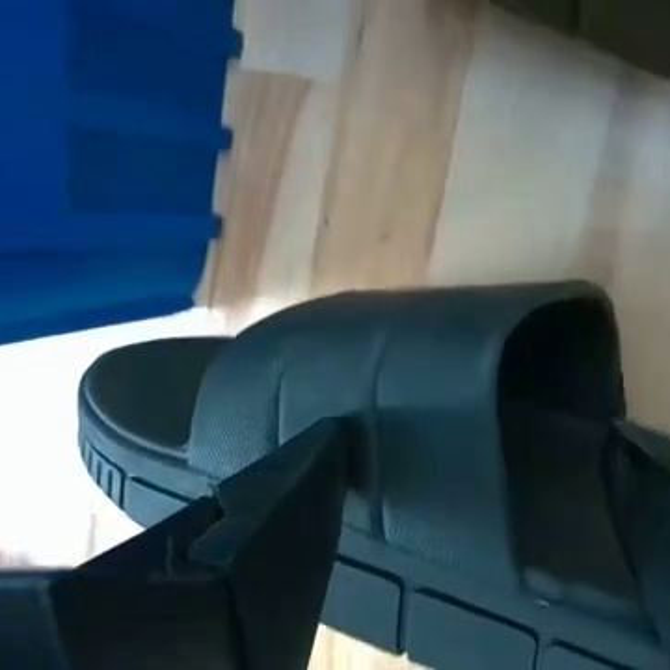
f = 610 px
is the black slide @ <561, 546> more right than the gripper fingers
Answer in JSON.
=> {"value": true}
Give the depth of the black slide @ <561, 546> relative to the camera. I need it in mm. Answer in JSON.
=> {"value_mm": 102}
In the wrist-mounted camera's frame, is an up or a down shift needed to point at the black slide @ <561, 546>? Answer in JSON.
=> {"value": "down"}
